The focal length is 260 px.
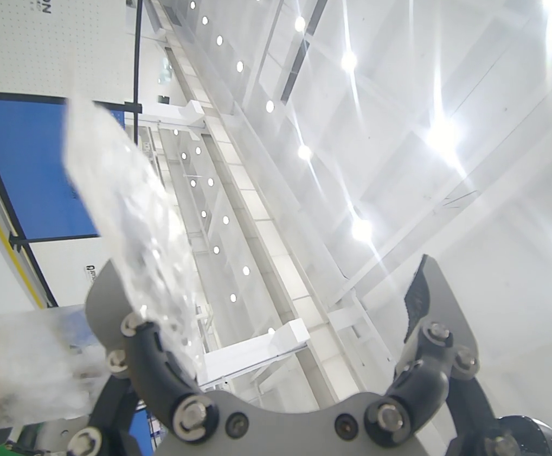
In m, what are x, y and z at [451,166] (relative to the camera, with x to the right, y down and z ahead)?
(2.614, -0.926, 3.722)

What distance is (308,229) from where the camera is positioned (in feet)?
18.971

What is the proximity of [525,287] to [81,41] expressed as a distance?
5.197 m

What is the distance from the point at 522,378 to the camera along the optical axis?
312.4 centimetres

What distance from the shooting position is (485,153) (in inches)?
134.59

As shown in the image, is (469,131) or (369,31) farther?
(369,31)

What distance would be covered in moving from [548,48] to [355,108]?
2.768 m

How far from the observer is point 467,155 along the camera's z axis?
359.5 centimetres

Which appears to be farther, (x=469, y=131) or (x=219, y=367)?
(x=219, y=367)

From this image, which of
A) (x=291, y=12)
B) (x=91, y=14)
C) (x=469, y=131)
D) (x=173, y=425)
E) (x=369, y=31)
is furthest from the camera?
(x=291, y=12)

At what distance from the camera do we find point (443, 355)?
2.78 inches

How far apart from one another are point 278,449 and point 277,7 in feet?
24.720

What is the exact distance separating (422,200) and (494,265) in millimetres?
1408

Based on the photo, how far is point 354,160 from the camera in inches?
194.09

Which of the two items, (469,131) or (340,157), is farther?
(340,157)

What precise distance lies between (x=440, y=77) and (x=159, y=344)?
494.9 centimetres

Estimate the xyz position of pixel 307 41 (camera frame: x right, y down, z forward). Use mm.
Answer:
(639, -3883, 5456)

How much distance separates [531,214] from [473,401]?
439.8 cm

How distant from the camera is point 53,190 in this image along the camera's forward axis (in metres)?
2.267

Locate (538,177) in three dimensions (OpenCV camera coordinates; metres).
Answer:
(3.305, -0.650, 2.947)

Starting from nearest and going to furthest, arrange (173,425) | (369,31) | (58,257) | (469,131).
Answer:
(173,425)
(58,257)
(469,131)
(369,31)

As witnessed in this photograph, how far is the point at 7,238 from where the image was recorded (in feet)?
7.724

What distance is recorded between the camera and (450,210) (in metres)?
3.836
